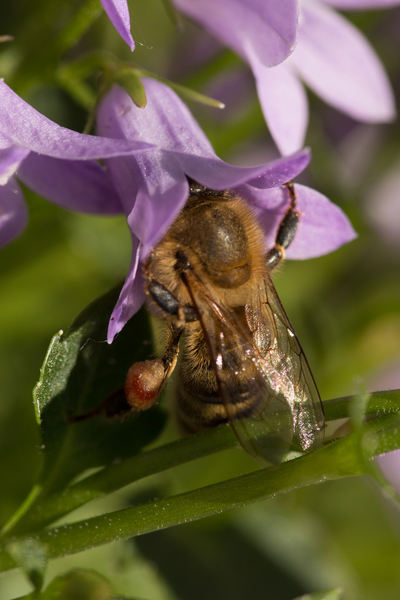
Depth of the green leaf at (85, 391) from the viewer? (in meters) 0.04 meters
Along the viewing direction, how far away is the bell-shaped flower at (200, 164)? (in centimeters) 4 centimeters
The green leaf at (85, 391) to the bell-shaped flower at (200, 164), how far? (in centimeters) 1 centimeter
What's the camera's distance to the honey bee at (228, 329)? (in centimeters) 4 centimeters
